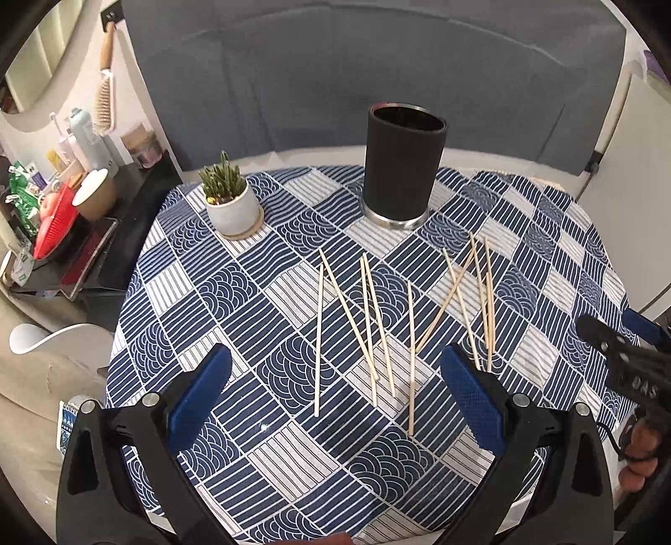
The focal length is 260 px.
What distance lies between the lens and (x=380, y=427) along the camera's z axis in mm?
235

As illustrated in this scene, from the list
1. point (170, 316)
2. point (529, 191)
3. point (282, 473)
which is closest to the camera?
point (282, 473)

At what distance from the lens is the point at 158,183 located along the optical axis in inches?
17.30

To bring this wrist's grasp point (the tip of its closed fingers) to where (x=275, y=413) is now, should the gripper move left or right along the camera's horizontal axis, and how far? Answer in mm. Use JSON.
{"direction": "left", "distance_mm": 63}

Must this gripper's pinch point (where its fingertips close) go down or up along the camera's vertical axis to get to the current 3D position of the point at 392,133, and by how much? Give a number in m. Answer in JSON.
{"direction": "up", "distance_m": 0.199}

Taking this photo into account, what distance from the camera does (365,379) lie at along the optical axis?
0.870ft

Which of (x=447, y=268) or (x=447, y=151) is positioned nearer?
(x=447, y=268)

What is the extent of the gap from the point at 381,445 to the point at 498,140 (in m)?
0.66

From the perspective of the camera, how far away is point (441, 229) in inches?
15.00

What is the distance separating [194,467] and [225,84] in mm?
600

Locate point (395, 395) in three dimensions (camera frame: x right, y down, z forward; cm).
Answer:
(6.7, 13.2, 25.3)

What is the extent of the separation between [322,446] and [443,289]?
0.804ft

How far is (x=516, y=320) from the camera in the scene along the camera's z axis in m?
0.29

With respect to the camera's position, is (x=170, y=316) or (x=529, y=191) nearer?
(x=170, y=316)

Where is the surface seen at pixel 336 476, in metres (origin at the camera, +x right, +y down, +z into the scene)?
(0.003, 0.210, 0.207)

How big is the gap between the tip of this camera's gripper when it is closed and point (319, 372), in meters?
0.16

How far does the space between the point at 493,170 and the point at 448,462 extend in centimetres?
56.9

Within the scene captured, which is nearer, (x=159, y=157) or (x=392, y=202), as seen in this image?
(x=392, y=202)

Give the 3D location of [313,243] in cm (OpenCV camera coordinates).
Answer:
(-2.9, -4.3, 36.9)

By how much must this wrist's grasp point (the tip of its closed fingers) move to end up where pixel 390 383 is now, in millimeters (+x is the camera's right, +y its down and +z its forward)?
(63, 86, 131)

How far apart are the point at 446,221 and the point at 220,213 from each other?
34.8cm

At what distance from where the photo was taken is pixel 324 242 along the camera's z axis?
1.211 ft

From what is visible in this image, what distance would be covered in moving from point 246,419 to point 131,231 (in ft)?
1.27

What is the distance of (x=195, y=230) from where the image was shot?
0.40 metres

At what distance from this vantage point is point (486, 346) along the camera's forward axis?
275 millimetres

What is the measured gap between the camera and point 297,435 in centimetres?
23.2

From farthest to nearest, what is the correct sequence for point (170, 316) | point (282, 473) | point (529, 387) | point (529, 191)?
point (529, 191), point (170, 316), point (529, 387), point (282, 473)
